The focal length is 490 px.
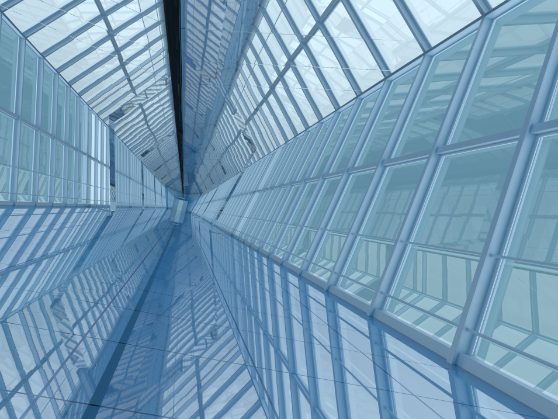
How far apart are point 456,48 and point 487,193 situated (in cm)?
1189

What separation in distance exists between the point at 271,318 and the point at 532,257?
134 ft

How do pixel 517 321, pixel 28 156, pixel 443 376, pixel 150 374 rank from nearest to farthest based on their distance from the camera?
1. pixel 150 374
2. pixel 443 376
3. pixel 28 156
4. pixel 517 321

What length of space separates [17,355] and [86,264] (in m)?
3.44

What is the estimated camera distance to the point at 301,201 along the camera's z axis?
2607cm

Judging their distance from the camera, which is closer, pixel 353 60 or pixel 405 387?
pixel 405 387

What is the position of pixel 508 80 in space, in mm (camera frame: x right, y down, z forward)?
(19902, -10743, 41984)

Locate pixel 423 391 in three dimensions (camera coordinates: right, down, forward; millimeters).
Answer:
(920, 1100, 3699)

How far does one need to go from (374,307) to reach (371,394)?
3.57 metres

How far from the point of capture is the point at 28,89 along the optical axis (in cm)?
2988

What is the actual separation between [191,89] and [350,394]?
397 inches

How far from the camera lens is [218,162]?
3307 cm

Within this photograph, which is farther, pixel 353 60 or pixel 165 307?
pixel 353 60

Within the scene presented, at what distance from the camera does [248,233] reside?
20667 millimetres

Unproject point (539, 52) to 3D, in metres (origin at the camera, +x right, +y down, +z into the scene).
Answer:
(23.92, -13.83, 43.69)

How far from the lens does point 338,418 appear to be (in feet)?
9.22

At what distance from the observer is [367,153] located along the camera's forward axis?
2970cm

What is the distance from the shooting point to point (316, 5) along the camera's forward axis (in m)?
6.77

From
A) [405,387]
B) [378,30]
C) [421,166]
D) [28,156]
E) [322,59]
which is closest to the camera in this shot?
[405,387]

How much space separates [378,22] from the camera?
749cm

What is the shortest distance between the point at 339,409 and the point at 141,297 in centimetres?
237

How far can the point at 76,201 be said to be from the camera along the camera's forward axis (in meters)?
21.4

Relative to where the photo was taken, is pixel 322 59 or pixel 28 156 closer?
pixel 322 59
